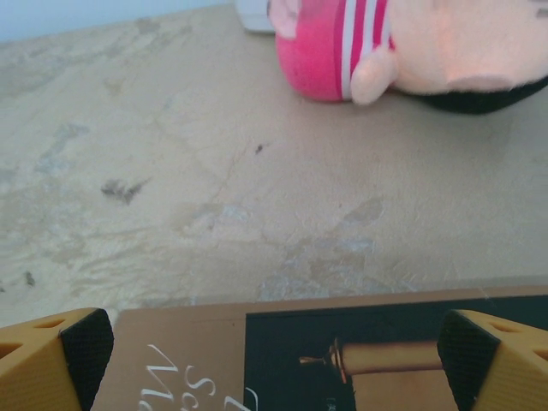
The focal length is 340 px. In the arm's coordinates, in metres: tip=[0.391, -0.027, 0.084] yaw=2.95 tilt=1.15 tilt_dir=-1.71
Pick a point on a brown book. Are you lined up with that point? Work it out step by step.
Brown book: at (342, 360)
Spot straight below the gripper: (289, 371)
Offset right in the picture ≈ 0.023 m
Offset up in the picture ≈ 0.004 m
Picture right, in the arm's axes = (cos(yaw), sin(yaw)) = (cos(2.95), sin(2.95)) = (-0.982, 0.190)
Picture up, in the arm's axes = (-sin(yaw), cos(yaw)) = (-0.190, -0.982)
Move = offset right × picture right + offset up × picture up = 0.023 × (-0.982, 0.190) + 0.004 × (-0.190, -0.982) = (-0.023, 0.000) m
Goal = tip + move = (0.391, -0.027) + (-0.023, 0.000) = (0.368, -0.027) m
Length of the move = √((-0.023)² + 0.000²) = 0.023 m
Lined up (within 0.02 m)? 0.023 ≥ 0.02, so no
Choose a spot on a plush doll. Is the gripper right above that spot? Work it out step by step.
Plush doll: at (385, 43)
Spot straight below the gripper: (289, 371)
Offset right in the picture ≈ 0.065 m
Offset up in the picture ≈ 0.166 m
Picture right, in the arm's axes = (cos(yaw), sin(yaw)) = (cos(2.95), sin(2.95)) = (-0.982, 0.190)
Picture up, in the arm's axes = (-sin(yaw), cos(yaw)) = (-0.190, -0.982)
Move = offset right × picture right + offset up × picture up = 0.065 × (-0.982, 0.190) + 0.166 × (-0.190, -0.982) = (-0.095, -0.151) m
Goal = tip + move = (0.391, -0.027) + (-0.095, -0.151) = (0.296, -0.178) m
Length of the move = √((-0.095)² + (-0.151)²) = 0.178 m
Lined up (within 0.02 m)? 0.178 ≥ 0.02, so no
